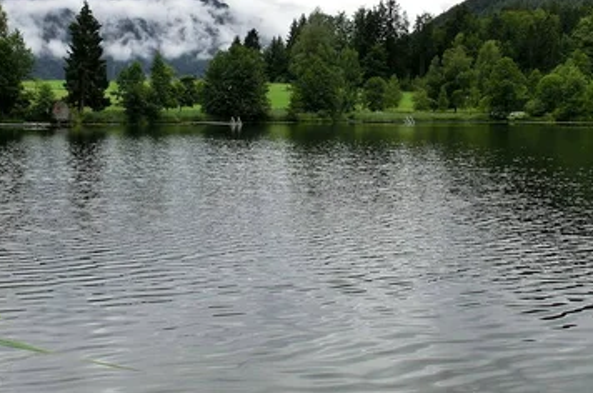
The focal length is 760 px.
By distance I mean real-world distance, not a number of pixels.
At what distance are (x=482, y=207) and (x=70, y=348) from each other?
21.8 metres

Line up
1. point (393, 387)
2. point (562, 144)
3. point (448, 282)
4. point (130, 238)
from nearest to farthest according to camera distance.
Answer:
point (393, 387) < point (448, 282) < point (130, 238) < point (562, 144)

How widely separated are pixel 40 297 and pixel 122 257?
443cm

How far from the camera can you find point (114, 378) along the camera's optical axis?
12.2 m

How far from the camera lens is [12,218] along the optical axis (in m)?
27.5

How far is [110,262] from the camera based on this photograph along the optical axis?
20.8m

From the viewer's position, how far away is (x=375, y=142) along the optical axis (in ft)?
244

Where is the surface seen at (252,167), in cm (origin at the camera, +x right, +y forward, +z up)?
(-283, 4845, 186)

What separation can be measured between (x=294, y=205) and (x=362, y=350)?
1825cm

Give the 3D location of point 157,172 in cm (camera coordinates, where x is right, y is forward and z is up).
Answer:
(-820, 4441, 142)

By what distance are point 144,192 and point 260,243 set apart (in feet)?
43.1

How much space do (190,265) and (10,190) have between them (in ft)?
59.7

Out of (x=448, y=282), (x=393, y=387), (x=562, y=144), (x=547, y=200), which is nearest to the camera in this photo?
(x=393, y=387)

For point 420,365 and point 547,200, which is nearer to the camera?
point 420,365

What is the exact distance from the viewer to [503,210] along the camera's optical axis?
3107cm

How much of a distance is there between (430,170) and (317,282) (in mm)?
29449

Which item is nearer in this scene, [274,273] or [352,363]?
[352,363]

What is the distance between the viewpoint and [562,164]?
51.2 metres

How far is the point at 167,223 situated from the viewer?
2705 centimetres

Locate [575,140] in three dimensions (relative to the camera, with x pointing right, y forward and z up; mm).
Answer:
(27255, 76426, 5514)

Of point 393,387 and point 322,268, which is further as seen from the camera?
point 322,268

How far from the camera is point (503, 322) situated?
627 inches

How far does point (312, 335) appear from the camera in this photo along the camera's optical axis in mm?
14761
